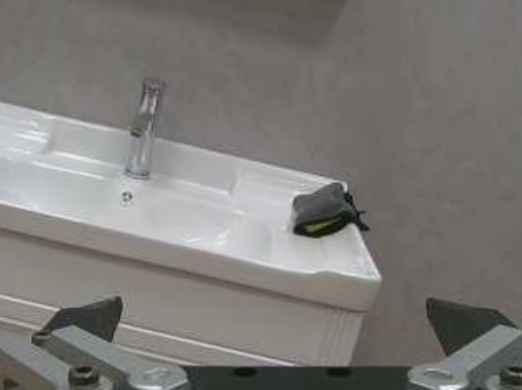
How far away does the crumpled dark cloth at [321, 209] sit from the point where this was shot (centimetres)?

Around 110 centimetres

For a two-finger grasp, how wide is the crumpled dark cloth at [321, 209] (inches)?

Around 4 inches

